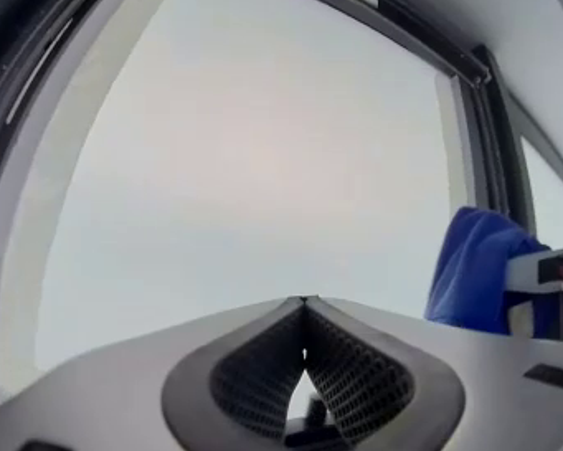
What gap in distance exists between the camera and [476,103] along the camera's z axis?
476mm

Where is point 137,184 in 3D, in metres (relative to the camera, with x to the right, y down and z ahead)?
(-0.163, -0.041, 0.262)

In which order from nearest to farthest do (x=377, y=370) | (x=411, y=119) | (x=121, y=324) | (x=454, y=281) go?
(x=377, y=370) → (x=454, y=281) → (x=121, y=324) → (x=411, y=119)

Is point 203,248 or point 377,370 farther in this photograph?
point 203,248

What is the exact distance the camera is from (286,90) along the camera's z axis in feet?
1.131

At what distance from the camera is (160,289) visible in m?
0.265

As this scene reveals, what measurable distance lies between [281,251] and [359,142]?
226 millimetres

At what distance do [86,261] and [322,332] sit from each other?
26.2 cm

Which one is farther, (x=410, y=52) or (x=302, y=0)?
(x=410, y=52)

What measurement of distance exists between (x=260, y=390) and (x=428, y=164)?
1.694ft

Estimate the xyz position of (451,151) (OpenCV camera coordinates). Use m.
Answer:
(0.403, -0.163, 0.494)

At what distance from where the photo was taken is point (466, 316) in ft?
0.552

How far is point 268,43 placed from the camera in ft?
1.110

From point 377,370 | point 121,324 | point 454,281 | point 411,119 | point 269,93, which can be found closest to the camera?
point 377,370

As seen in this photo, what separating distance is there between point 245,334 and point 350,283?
30.2 centimetres

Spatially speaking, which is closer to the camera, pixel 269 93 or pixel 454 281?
pixel 454 281

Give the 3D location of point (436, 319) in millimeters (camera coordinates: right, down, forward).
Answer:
(129, 85, 190)

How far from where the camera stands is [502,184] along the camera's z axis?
0.430 metres

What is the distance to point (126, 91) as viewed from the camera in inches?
10.10

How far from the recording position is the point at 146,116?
0.267 metres

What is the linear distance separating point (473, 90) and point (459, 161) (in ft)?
0.680

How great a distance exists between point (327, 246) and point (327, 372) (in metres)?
0.257

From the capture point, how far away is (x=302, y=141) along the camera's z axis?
34.8 centimetres
